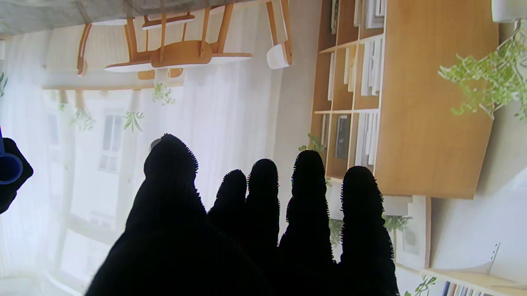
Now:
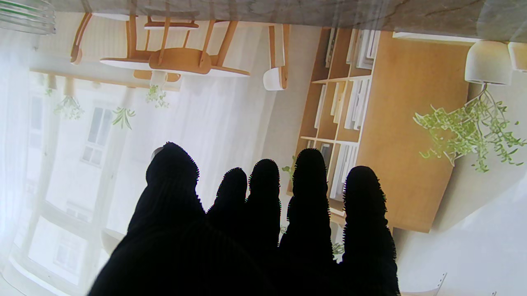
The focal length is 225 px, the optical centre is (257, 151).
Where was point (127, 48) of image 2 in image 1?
[128, 52]
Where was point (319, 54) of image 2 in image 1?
[323, 21]
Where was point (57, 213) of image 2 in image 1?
[83, 224]
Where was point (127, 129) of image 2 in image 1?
[137, 131]
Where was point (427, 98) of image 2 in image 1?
[452, 48]
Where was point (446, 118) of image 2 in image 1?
[476, 66]
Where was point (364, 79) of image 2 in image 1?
[377, 39]
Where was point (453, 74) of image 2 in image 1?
[479, 17]
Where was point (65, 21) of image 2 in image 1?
[68, 35]
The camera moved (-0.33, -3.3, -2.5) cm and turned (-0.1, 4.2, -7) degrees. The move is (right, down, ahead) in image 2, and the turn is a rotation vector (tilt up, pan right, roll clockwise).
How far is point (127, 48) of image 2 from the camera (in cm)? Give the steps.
Same point in image 1: (128, 52)
Lens distortion: small
With the camera's turn undone = (128, 52) rotated by (0.1, -4.2, 7) degrees = (119, 30)
Shift in y = 30 − 48 = -18 px
Pixels from centre = 30 − 151 = -121 px
Depth = (focal length × move down − pixels from centre × move ahead) / shift = (225 × (-3.3) − (-121) × (-2.5)) / (-18) = (-742.5 − 302.5) / (-18) = -1045 / (-18) = 58.1 cm
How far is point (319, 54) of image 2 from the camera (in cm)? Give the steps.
Same point in image 1: (323, 21)
Lens distortion: small
With the camera's turn undone = (323, 21) rotated by (0.1, -4.2, 7) degrees = (320, 31)
Shift in y = 31 − 54 = -23 px
Pixels from centre = 31 − 151 = -120 px
Depth = (focal length × move down − pixels from centre × move ahead) / shift = (225 × (-3.3) − (-120) × (-2.5)) / (-23) = (-742.5 − 300) / (-23) = -1042.5 / (-23) = 45.3 cm
